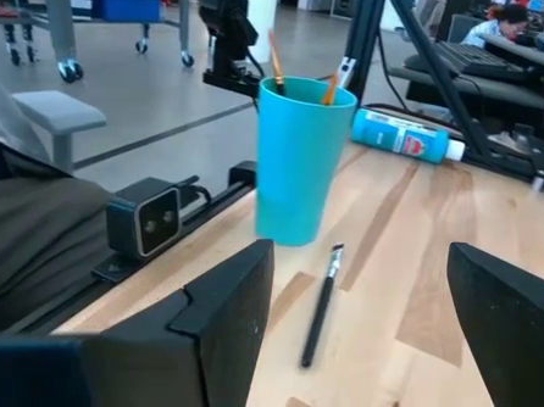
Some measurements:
For the fingertips to be even with the cup @ (299, 157), the arm must advance 19.4 cm.
